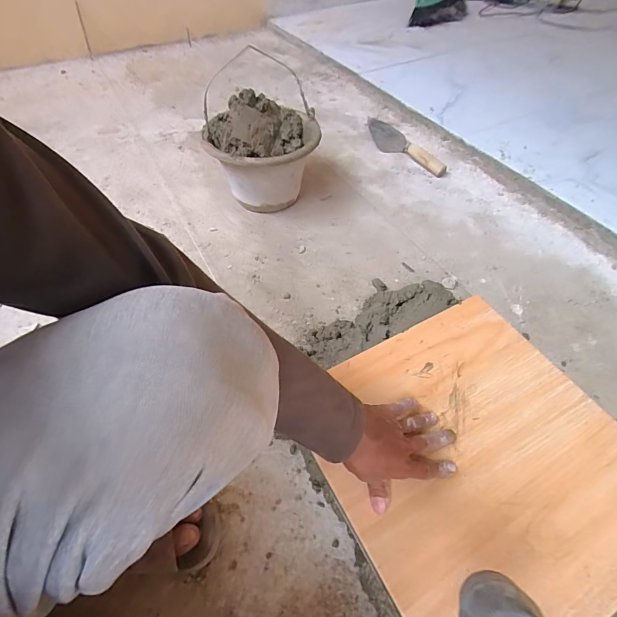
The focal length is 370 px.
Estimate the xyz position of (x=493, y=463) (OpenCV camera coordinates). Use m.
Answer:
(0.244, 0.204, 0.482)

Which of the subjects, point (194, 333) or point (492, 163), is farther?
point (492, 163)

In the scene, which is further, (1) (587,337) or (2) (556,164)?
(2) (556,164)

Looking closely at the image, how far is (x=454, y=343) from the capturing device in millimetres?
600

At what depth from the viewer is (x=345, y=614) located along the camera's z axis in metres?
0.42

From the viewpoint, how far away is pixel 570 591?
1.322 feet

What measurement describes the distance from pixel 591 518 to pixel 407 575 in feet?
0.79

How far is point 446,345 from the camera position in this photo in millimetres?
598

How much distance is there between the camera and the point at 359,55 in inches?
52.93

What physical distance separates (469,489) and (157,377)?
1.487 ft

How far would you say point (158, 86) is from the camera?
1.40 m

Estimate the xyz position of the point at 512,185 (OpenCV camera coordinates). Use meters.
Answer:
(0.504, -0.304, 0.904)

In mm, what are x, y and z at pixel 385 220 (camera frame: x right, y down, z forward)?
(180, -206, 852)

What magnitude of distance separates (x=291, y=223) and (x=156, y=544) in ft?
2.11

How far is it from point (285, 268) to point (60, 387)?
608mm

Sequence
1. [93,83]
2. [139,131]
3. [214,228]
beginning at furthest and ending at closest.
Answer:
[93,83] > [139,131] > [214,228]

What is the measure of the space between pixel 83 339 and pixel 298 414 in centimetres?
21.2

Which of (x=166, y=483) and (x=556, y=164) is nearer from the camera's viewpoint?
(x=166, y=483)

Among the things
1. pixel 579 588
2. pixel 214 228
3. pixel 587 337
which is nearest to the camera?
pixel 579 588

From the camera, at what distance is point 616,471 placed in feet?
1.57

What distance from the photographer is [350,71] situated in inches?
53.12

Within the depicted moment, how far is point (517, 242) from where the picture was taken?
806mm

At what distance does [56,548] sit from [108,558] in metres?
0.03
